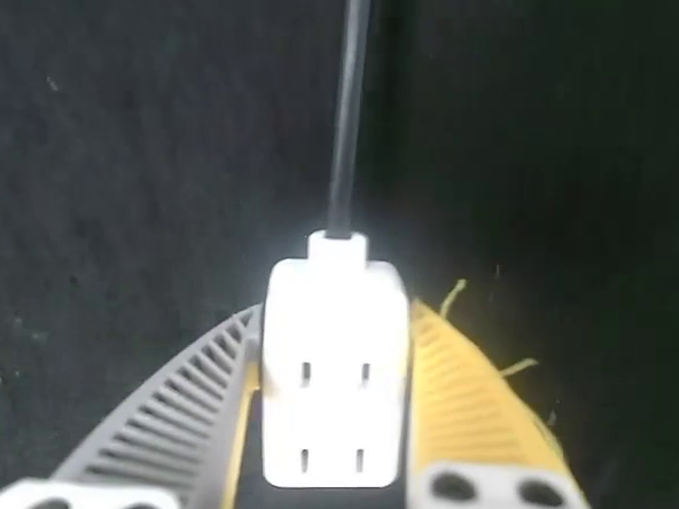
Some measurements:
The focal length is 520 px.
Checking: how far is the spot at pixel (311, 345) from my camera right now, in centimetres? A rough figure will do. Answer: ~11 centimetres.
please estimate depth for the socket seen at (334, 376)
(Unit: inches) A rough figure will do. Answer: ~4 inches.
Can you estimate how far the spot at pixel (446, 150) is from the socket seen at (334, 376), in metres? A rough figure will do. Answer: ~0.06 metres.
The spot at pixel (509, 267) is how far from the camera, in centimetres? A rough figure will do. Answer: ~14 centimetres.
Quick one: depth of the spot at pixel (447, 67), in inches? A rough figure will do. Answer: ~5 inches.
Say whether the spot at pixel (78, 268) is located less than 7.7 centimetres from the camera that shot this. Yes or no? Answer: No.
